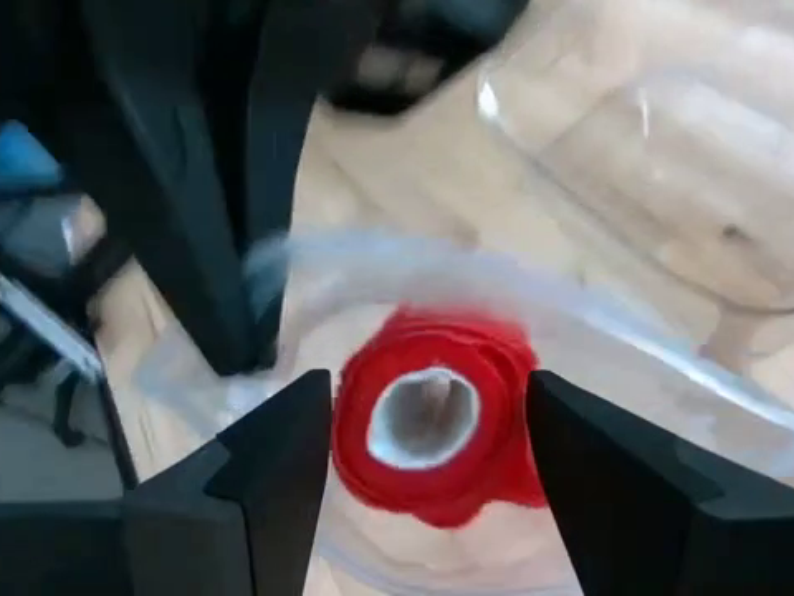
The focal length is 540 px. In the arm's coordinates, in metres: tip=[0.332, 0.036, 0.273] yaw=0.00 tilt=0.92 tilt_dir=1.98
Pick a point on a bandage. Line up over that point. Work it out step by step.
Bandage: at (430, 416)
Going straight down, the gripper lands at: (434, 390)
Gap right in the image ≈ -0.001 m
Gap up in the image ≈ -0.005 m
Image right, in the arm's axes = (cos(yaw), sin(yaw)) = (cos(0.00), sin(0.00)) = (1.000, 0.000)
Image up, in the arm's axes = (-sin(yaw), cos(yaw)) = (0.000, 1.000)
Move = gap right × image right + gap up × image up = -0.001 × (1.000, 0.000) + (-0.005) × (0.000, 1.000) = (-0.001, -0.005) m
New position = tip + move = (0.332, 0.036) + (-0.001, -0.005) = (0.331, 0.031) m
Length of the move = √((-0.001)² + (-0.005)²) = 0.005 m
Lined up already (within 0.02 m)? 0.005 < 0.02, so yes
